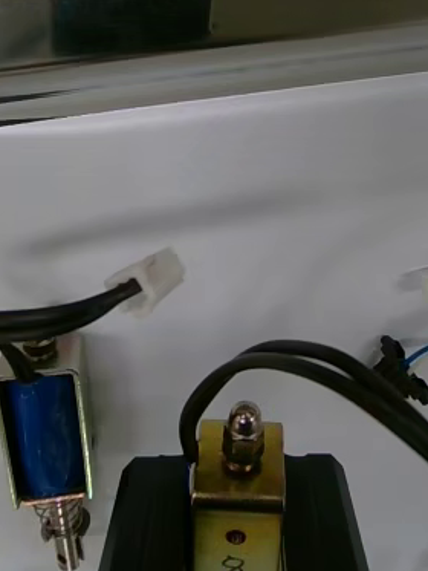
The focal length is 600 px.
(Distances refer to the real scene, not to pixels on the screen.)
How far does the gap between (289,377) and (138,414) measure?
33 millimetres

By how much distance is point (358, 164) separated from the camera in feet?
0.380

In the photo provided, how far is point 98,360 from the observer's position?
0.415 ft

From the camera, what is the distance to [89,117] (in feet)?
0.343

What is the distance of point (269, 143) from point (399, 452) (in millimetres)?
83

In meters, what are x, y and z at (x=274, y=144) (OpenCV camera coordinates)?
(0.011, -0.027, 0.112)

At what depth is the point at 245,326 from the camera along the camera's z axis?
0.420 ft

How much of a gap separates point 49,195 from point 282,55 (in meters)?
0.052

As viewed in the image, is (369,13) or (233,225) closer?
(369,13)

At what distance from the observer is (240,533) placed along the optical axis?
0.315 feet

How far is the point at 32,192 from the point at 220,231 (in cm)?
3.6

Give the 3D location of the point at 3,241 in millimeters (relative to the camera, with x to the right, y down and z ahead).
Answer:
(-39, -8, 113)

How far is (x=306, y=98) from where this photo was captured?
0.109 m

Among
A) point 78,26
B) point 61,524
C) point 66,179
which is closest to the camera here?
point 78,26

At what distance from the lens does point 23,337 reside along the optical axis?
7.2cm

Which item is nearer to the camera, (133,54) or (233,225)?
(133,54)

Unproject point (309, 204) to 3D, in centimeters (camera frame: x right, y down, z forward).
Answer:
(1.9, -1.6, 11.8)

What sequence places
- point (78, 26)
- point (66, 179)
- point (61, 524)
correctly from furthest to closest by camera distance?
point (61, 524) > point (66, 179) > point (78, 26)

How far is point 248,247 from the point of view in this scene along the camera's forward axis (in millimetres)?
120

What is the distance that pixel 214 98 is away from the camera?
0.106 meters
